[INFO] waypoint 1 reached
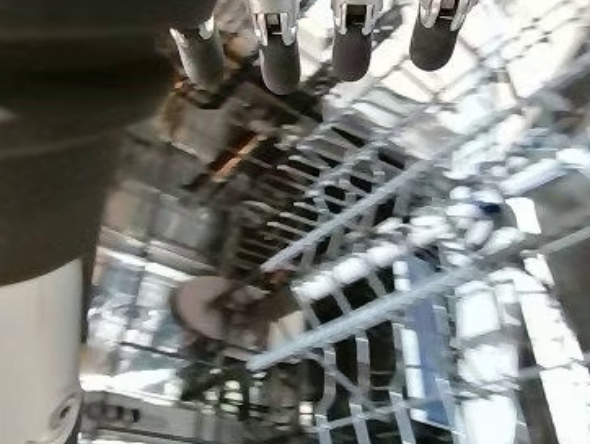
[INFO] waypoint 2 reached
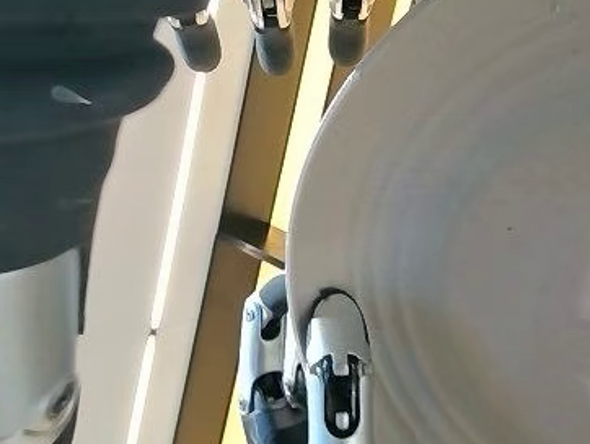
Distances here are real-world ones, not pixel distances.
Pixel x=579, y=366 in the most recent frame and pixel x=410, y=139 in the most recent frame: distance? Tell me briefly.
Around 9.9 cm, point to point.
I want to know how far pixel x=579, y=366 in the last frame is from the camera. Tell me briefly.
Maybe 16.9 cm.
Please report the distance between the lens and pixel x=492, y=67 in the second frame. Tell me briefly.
About 12.2 cm.
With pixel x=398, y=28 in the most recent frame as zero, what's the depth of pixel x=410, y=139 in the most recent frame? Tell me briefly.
Approximately 2.3 cm.
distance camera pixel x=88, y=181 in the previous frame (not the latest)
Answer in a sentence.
It's about 6.1 cm away.
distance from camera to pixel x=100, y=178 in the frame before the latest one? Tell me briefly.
Approximately 6.3 cm.
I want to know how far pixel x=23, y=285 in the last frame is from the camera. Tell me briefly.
About 6.5 cm.
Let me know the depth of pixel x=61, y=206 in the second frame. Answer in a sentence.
That's 6.3 cm.
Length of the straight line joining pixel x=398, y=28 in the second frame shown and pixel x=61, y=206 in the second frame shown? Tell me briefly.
roughly 7.9 cm
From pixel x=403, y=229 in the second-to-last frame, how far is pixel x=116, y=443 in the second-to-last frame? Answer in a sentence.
It comes to 24.8 cm.
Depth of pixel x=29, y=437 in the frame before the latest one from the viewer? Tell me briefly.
Depth: 8.3 cm.
